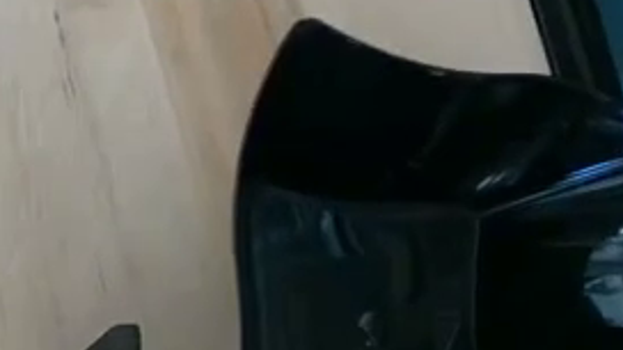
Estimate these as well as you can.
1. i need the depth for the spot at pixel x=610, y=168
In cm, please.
14.0 cm, roughly.
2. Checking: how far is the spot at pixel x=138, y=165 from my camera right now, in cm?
The depth is 13.3 cm.
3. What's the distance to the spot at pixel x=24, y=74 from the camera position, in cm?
It's roughly 12.6 cm from the lens.
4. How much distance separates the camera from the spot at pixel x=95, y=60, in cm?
The camera is 13.3 cm from the spot at pixel x=95, y=60.
